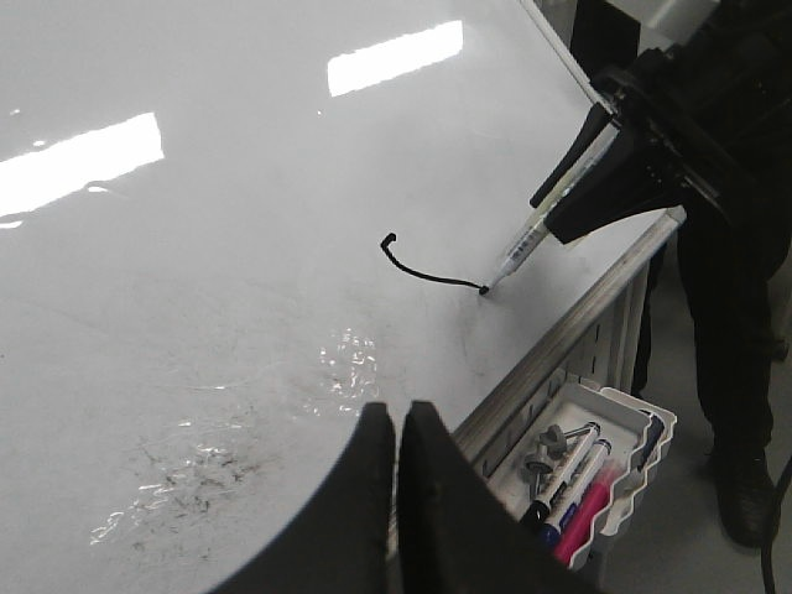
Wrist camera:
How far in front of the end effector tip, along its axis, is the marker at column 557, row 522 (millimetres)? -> 283
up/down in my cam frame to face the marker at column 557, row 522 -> down
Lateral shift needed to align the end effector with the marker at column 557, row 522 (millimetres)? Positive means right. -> 130
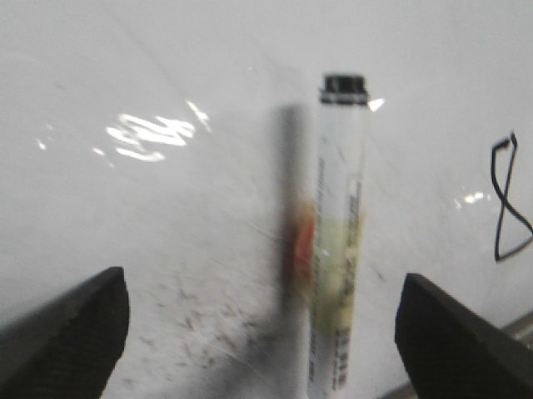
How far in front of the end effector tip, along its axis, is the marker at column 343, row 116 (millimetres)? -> 26
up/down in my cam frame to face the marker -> up
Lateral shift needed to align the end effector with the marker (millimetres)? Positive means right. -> 24
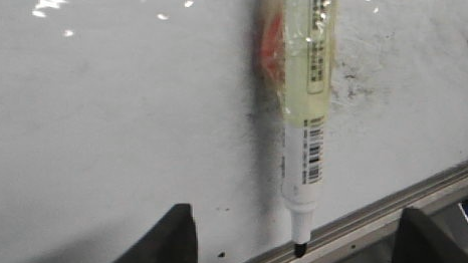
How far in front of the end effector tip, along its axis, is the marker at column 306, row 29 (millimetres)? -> 71
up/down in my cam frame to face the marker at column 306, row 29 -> up
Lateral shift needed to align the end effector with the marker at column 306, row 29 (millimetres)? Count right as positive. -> 4
